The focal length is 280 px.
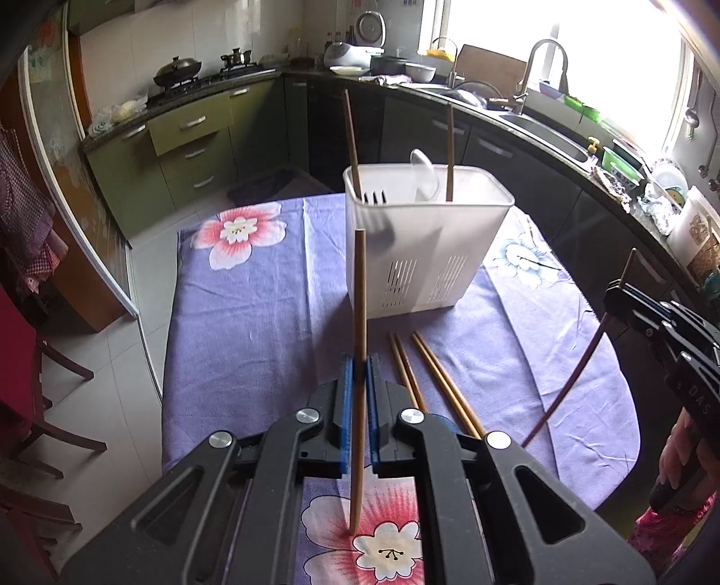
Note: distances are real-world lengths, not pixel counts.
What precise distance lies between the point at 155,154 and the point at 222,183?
551 millimetres

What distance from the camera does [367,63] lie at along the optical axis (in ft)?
3.576

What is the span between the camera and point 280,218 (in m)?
0.426

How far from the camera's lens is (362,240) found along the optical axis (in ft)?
0.403

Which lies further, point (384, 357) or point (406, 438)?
point (384, 357)

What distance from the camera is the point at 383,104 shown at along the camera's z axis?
0.953 m

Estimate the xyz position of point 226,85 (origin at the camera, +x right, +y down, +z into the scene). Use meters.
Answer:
(-0.758, -1.210, 1.125)

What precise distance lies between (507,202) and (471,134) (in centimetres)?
74.0

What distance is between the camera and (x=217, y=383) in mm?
260

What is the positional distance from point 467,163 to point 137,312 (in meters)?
1.632

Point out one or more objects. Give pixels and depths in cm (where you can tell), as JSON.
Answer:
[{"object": "fork", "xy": [374, 197]}, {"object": "clear spoon", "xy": [425, 173]}, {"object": "purple flowered cloth", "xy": [252, 315], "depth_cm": 31.5}, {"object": "light wooden chopstick", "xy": [358, 293]}, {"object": "sink", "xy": [553, 135], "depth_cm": 80.1}, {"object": "white slotted utensil holder", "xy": [405, 239], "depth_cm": 22.0}]

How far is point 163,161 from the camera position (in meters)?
1.186

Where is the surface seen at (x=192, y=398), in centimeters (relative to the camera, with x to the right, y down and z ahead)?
(-17.9, 11.2, 24.5)

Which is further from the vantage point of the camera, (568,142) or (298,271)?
(568,142)

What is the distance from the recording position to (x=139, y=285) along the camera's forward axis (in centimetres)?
122.2

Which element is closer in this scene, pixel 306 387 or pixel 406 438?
pixel 406 438

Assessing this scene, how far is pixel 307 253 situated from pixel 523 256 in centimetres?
35.1

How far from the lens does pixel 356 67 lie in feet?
3.510
